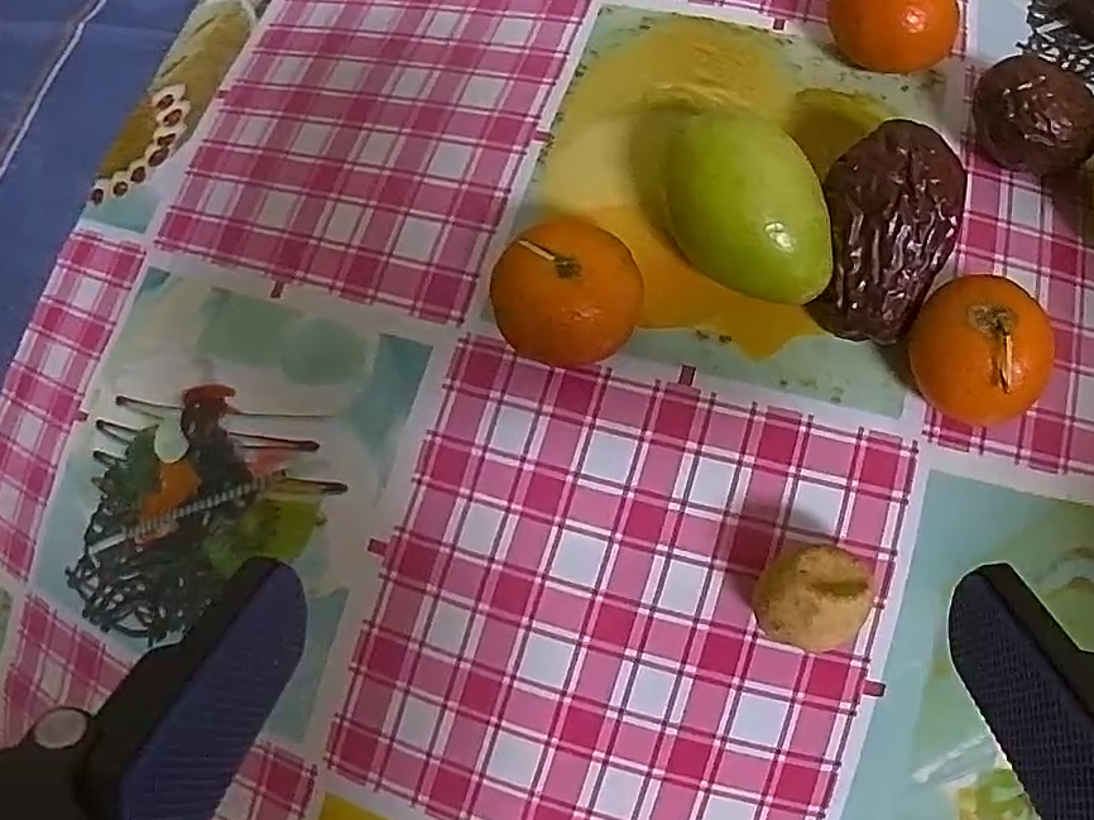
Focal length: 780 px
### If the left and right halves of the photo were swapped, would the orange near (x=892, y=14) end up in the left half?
yes

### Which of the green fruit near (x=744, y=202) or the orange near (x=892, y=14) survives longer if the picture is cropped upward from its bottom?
the orange

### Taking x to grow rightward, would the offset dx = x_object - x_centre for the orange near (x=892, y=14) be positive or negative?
positive

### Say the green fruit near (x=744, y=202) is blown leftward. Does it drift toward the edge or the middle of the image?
the middle

